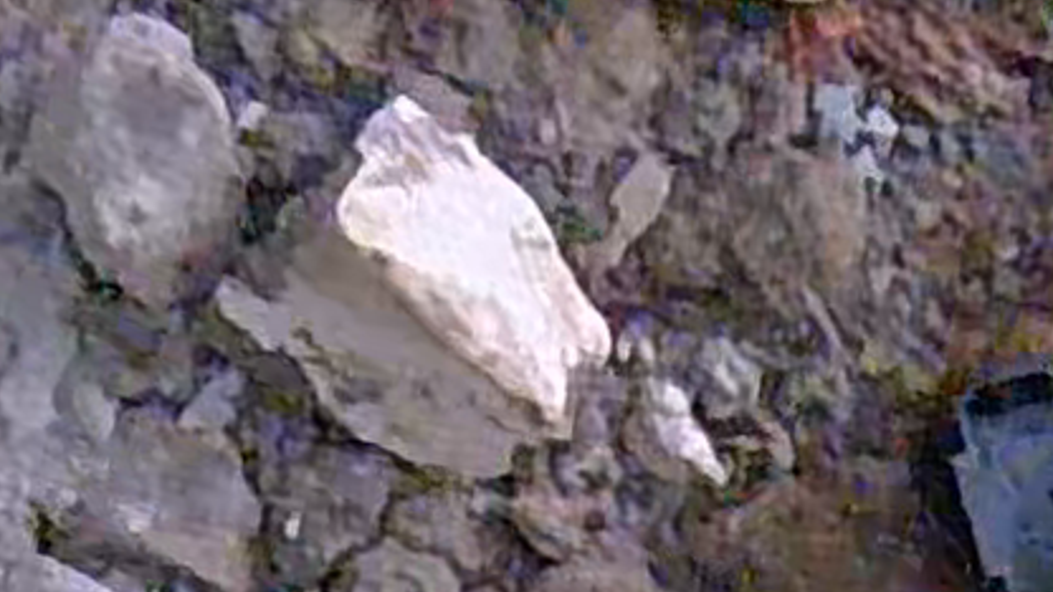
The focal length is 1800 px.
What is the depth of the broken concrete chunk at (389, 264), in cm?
46.3
